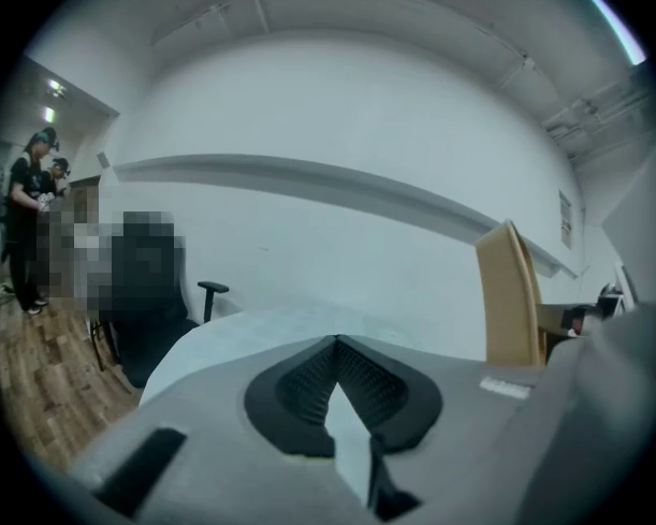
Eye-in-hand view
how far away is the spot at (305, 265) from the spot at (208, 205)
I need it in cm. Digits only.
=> 79.9
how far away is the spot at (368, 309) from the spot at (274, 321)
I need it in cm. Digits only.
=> 56.1
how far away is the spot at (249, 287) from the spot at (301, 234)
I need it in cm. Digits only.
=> 45.5
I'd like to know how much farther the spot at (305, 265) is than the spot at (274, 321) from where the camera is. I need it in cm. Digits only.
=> 33.0
